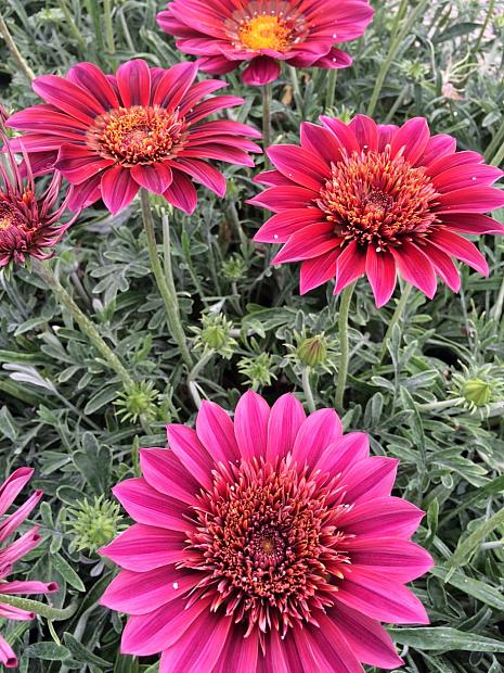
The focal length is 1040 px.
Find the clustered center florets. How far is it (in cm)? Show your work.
Position in the image: (266, 545)
Edge pixels: (248, 462), (285, 632)
Apparent span = √((285 - 248)² + (632 - 462)²) = 174 px
Real span ≈ 4.5 cm
Depth = focal length × real span / apparent span = 1040 × 4.5 / 174 = 26.9 cm
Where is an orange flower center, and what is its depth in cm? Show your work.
Position in the image: (378, 199)
Edge pixels: (322, 190), (431, 207)
Apparent span = √((431 - 322)² + (207 - 190)²) = 110 px
Real span ≈ 3.2 cm
Depth = focal length × real span / apparent span = 1040 × 3.2 / 110 = 30.3 cm
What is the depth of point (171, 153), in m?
0.32
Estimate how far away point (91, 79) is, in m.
0.34
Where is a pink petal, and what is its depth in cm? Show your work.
Position in the image: (147, 589)
Edge pixels: (100, 600), (199, 578)
Apparent span = √((199 - 100)² + (600 - 578)²) = 101 px
Real span ≈ 2.5 cm
Depth = focal length × real span / apparent span = 1040 × 2.5 / 101 = 25.7 cm
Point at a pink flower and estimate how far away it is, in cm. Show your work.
Position in the image: (133, 134)
Edge pixels: (8, 123), (259, 149)
Apparent span = √((259 - 8)² + (149 - 123)²) = 252 px
Real span ≈ 7.9 cm
Depth = focal length × real span / apparent span = 1040 × 7.9 / 252 = 32.6 cm
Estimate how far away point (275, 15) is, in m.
0.41
